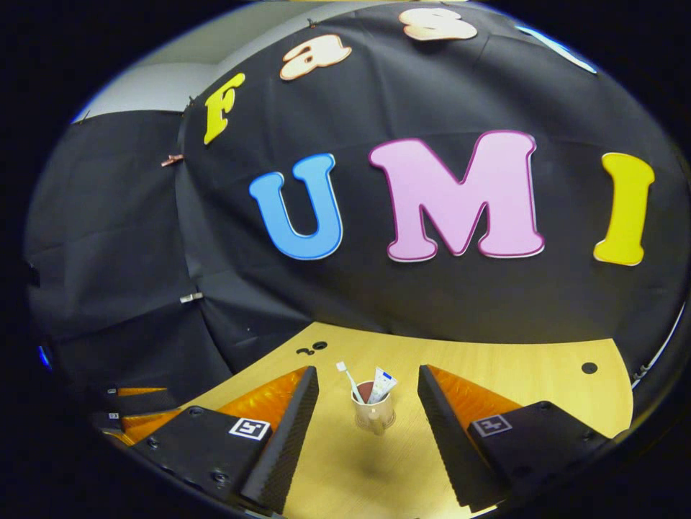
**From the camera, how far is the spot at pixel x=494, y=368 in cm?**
44.0 centimetres

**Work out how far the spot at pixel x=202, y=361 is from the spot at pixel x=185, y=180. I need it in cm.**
93.2 centimetres

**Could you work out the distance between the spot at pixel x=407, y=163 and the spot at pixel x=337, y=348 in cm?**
68.8 centimetres

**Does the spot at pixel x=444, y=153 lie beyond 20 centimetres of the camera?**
yes

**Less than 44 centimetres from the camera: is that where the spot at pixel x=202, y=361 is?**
no

